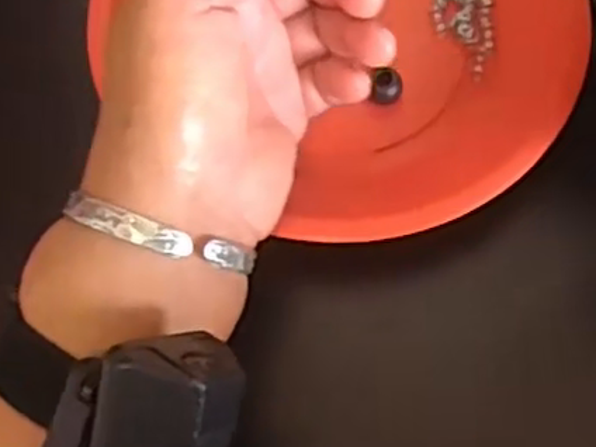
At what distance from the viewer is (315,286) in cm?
37.2

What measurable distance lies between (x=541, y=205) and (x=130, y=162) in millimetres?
207

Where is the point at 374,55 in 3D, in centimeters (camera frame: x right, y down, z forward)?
(2.6, -5.7, 30.0)

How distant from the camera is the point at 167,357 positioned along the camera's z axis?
0.226 metres

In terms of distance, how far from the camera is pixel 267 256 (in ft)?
1.168

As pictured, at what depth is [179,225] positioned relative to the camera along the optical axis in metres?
0.260

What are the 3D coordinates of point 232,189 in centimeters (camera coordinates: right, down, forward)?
(-1.9, -1.1, 27.1)

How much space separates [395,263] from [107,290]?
0.160 metres

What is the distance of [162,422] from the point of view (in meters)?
0.223

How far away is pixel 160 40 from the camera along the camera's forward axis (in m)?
0.252

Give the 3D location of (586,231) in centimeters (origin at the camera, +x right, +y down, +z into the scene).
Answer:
(12.9, 0.3, 38.9)

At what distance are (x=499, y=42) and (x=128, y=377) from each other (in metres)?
0.224

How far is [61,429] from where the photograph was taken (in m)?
0.242

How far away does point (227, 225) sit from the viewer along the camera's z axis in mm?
270

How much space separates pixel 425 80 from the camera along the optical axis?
0.370m

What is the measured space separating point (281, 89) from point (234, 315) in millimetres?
83
